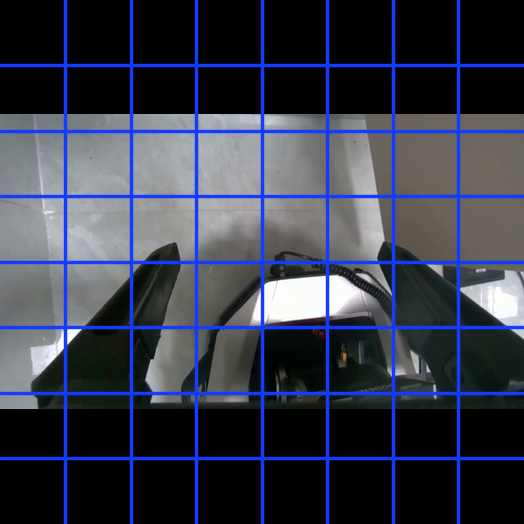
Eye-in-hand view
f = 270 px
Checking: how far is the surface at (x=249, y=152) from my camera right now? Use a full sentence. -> From the lens, the surface at (x=249, y=152) is about 74 cm away.
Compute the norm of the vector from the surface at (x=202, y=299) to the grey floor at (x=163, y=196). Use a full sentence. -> The real-world distance between the surface at (x=202, y=299) and the grey floor at (x=163, y=196) is approximately 30 cm.
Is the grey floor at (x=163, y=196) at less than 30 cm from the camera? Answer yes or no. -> no
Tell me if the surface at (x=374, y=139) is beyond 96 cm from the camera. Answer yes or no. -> no
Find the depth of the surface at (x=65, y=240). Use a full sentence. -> Measured from the camera, the surface at (x=65, y=240) is 66 cm away.
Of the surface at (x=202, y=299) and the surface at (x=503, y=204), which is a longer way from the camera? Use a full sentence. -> As for the surface at (x=202, y=299) and the surface at (x=503, y=204), the farther away is the surface at (x=202, y=299).
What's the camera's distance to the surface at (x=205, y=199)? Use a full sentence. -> The range from the camera to the surface at (x=205, y=199) is 72 cm.
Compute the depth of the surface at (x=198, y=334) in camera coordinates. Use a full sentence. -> The surface at (x=198, y=334) lies at roughly 76 cm from the camera.
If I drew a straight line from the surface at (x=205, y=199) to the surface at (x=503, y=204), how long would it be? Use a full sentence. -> The 3D distance between the surface at (x=205, y=199) and the surface at (x=503, y=204) comes to 63 cm.
